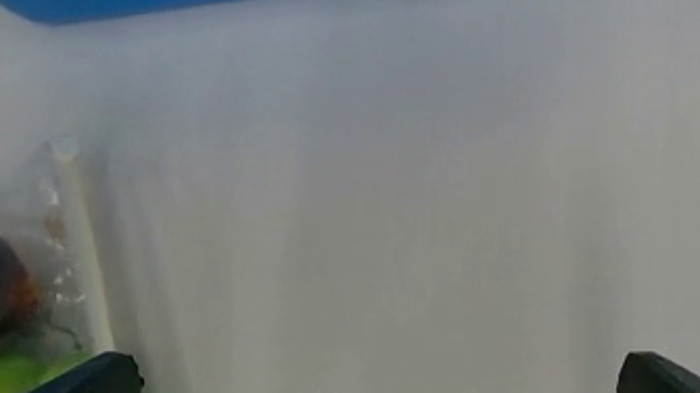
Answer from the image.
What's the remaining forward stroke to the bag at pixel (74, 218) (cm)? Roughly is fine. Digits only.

25

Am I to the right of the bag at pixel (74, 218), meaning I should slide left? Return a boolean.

true

